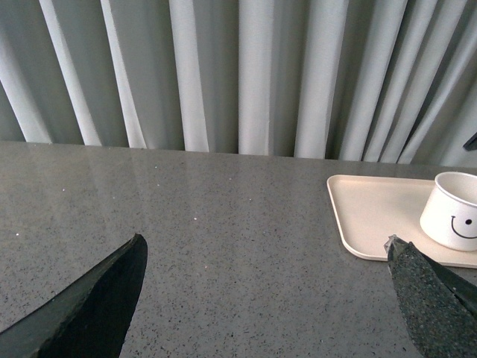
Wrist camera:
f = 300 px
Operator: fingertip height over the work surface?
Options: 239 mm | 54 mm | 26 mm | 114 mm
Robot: 239 mm
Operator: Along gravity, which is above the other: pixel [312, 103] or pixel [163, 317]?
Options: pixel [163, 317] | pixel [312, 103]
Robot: pixel [312, 103]
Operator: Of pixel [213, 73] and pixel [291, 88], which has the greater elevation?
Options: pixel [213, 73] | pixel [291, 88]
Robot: pixel [213, 73]
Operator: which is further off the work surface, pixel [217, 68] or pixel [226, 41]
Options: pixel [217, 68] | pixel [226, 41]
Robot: pixel [226, 41]
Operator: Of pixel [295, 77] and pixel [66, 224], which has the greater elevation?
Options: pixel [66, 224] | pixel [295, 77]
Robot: pixel [295, 77]
